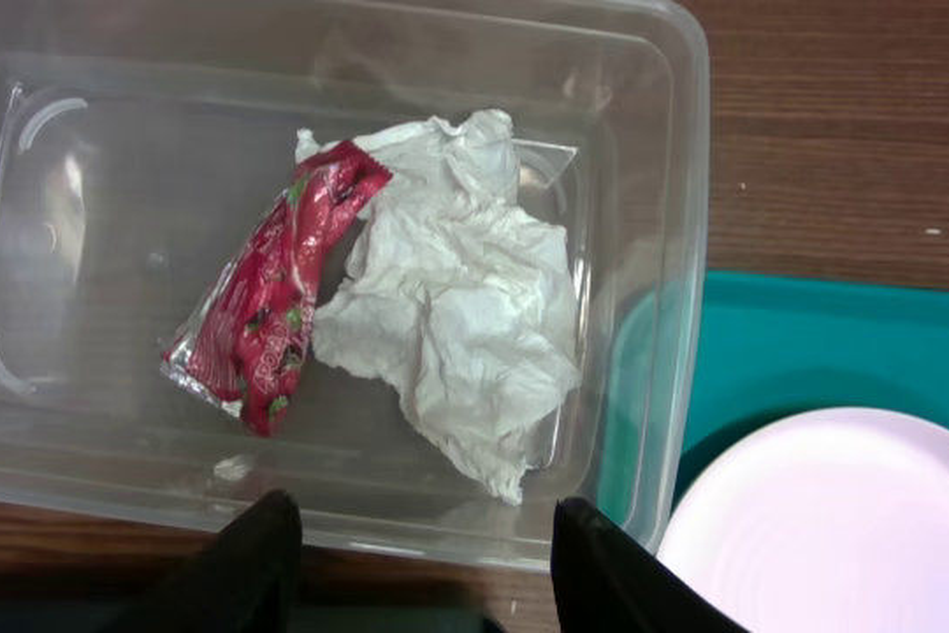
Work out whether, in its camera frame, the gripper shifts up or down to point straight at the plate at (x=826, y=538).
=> down
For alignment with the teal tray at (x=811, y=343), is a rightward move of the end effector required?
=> yes
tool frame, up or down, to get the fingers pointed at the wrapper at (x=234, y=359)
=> down
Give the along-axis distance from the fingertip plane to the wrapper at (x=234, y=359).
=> around 145 mm
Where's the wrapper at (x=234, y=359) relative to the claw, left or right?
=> left
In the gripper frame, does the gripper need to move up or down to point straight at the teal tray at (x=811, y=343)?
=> down
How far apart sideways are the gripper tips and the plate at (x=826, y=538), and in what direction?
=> 187 mm to the right
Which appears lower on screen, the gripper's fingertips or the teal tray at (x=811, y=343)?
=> the gripper's fingertips
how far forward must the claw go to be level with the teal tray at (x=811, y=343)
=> around 172 mm
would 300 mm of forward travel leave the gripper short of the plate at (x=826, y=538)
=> no
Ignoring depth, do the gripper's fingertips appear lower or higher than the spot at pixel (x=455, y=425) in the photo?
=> lower
